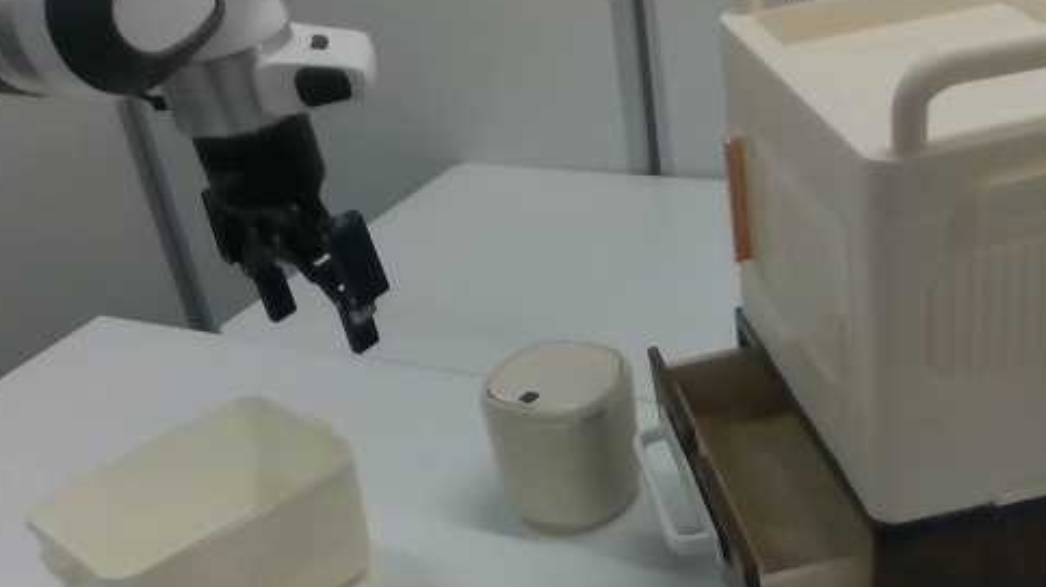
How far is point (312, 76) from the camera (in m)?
0.798
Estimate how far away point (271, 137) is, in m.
0.822
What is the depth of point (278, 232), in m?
0.867
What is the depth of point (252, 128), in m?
0.816
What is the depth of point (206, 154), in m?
0.826
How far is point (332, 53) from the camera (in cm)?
80.3
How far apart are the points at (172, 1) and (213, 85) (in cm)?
8.2
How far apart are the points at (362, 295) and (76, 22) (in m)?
0.248
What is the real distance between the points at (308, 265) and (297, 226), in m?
0.027
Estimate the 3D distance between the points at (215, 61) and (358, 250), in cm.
14.4
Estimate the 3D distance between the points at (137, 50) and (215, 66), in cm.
8.5
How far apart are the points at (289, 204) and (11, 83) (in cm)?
17.8
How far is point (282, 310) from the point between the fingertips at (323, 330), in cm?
4.4
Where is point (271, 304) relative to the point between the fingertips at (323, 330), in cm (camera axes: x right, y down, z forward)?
-4.0, -2.0, 1.2
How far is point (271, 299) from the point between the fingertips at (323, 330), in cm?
4.7
